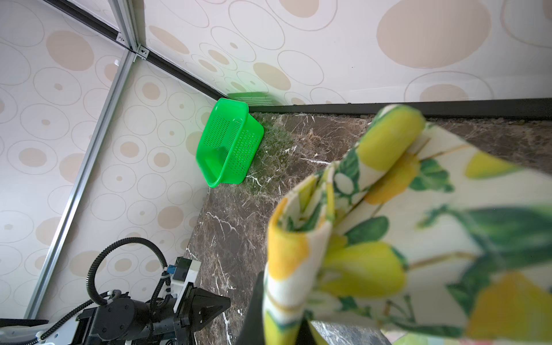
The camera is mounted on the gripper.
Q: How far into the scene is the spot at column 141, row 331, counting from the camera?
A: ~0.361 meters
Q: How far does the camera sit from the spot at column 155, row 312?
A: ~0.393 meters
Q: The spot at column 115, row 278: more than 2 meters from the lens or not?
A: no
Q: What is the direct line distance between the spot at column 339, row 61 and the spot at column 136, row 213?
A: ~0.895 meters
